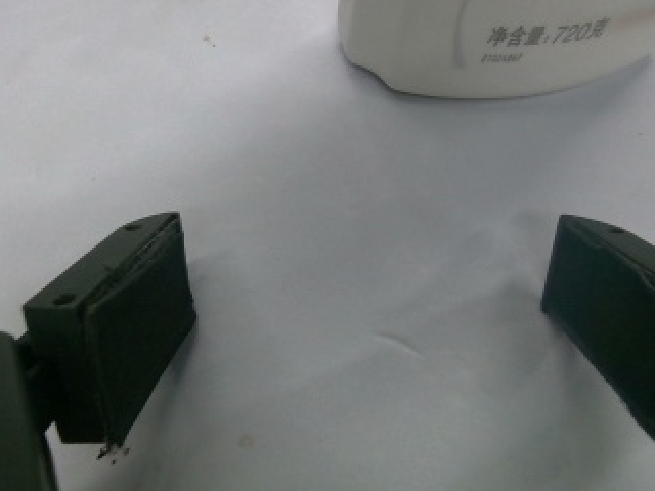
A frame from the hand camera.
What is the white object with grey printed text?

It looks like the lower part of a white plastic bottle.

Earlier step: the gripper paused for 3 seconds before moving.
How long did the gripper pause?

3 seconds

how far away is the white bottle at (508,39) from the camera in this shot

Approx. 4.1 inches.

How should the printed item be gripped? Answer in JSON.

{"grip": "around the sides", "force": "gentle but firm", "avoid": "squeezing hard"}

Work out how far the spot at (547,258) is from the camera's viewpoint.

Approx. 4.2 inches.

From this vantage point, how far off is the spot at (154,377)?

Approx. 3.1 inches.

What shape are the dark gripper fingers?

Blocky, with rounded tips

